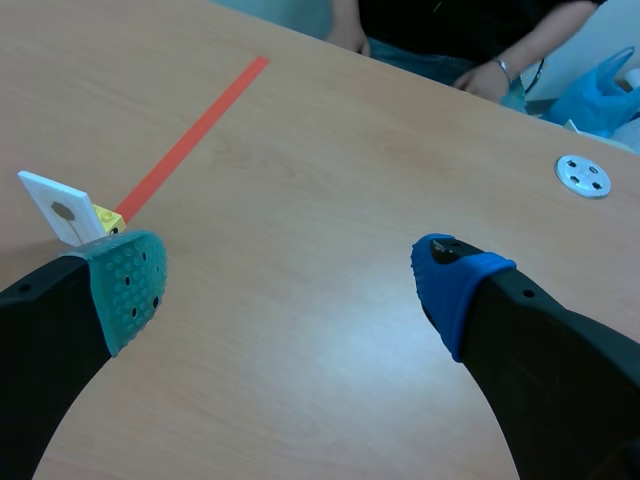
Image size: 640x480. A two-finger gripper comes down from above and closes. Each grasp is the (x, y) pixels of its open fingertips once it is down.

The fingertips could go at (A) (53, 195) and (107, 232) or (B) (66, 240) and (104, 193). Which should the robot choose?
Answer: B

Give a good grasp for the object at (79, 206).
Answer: [[25, 191], [105, 223]]

